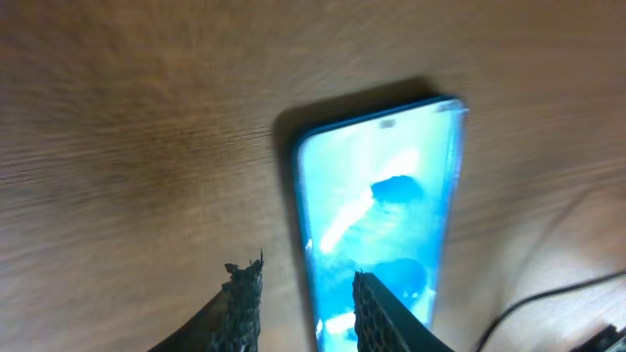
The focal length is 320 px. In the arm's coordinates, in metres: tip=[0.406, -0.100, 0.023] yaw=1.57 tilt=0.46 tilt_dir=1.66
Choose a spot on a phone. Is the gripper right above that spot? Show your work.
Phone: at (377, 160)
Going straight down, the gripper lands at: (269, 227)
Gap right in the picture ~ 0.042 m
Gap up in the picture ~ 0.025 m
Picture right, in the arm's axes = (cos(yaw), sin(yaw)) = (cos(1.57), sin(1.57)) = (0.001, 1.000)
Picture up, in the arm's axes = (-sin(yaw), cos(yaw)) = (-1.000, 0.001)
Move = gap right * picture right + gap up * picture up = 0.042 * (0.001, 1.000) + 0.025 * (-1.000, 0.001) = (-0.025, 0.042) m
New position = tip + move = (0.406, -0.100) + (-0.025, 0.042) = (0.381, -0.058) m
Distance to move = sqrt((-0.025)**2 + 0.042**2) = 0.049 m
Lined up (within 0.02 m)? 0.049 >= 0.02, so no
